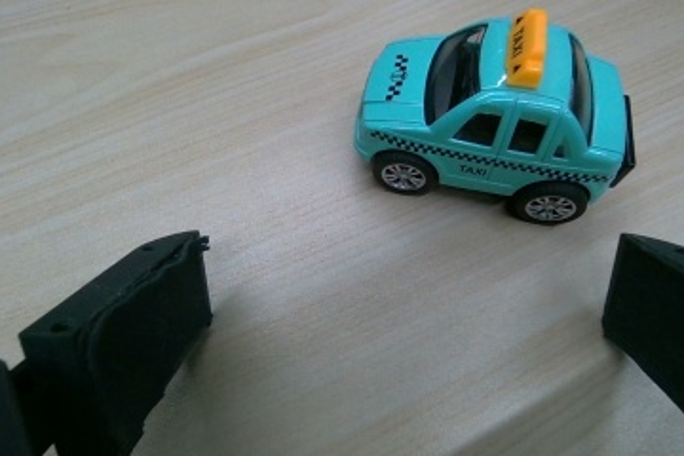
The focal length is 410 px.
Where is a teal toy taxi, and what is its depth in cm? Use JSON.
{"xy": [494, 114], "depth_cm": 8.9}
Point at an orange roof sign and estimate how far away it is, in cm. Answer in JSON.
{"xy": [527, 50], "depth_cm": 8.5}
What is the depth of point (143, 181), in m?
0.116
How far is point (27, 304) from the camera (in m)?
0.102
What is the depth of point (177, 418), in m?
0.091
